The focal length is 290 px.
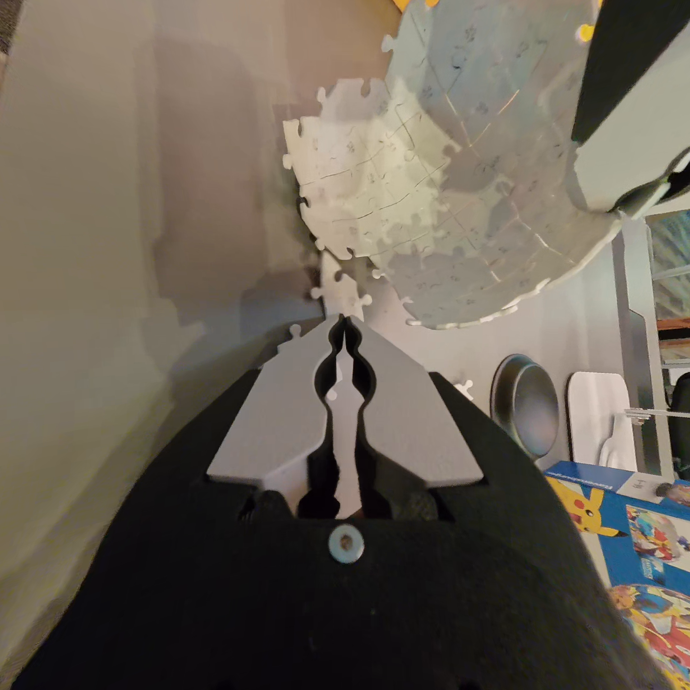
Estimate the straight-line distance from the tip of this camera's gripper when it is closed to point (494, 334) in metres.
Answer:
0.147

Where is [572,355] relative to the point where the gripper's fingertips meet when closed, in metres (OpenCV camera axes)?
(0.241, 0.026, 0.155)

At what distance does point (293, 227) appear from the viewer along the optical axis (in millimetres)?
149

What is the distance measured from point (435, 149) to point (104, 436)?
0.654 ft

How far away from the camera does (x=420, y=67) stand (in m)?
0.138

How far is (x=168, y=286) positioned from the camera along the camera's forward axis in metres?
0.117

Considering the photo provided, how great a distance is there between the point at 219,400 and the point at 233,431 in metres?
0.013

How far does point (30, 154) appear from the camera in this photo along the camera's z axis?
0.099m

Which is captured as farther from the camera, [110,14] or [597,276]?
[597,276]

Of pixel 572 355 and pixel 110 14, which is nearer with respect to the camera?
pixel 110 14

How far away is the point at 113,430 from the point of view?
0.337 feet

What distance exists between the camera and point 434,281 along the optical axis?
0.153 m

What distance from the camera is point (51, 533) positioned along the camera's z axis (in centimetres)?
9.2

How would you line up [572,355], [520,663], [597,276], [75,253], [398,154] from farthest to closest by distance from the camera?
[597,276], [572,355], [398,154], [75,253], [520,663]

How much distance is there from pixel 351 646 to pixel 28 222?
146 millimetres

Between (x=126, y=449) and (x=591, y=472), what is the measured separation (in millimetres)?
319

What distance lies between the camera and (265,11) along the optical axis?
15.3 cm

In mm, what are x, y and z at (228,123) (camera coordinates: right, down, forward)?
(-55, -105, 137)

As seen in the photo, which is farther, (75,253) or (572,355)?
(572,355)

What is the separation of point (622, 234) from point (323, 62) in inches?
20.36

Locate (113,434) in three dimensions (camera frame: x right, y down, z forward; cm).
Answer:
(-8.2, 3.2, 10.3)

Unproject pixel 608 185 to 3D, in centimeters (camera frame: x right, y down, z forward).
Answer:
(8.0, -4.8, 8.8)

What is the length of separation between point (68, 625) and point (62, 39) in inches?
7.02

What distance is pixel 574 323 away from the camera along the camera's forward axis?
0.319 m

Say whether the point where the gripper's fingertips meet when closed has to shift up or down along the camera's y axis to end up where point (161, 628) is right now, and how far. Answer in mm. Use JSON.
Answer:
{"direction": "down", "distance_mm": 54}

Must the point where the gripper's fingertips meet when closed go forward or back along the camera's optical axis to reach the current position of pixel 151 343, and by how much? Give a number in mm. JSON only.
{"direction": "back", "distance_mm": 41}

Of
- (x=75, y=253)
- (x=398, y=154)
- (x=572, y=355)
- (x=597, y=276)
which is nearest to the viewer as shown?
(x=75, y=253)
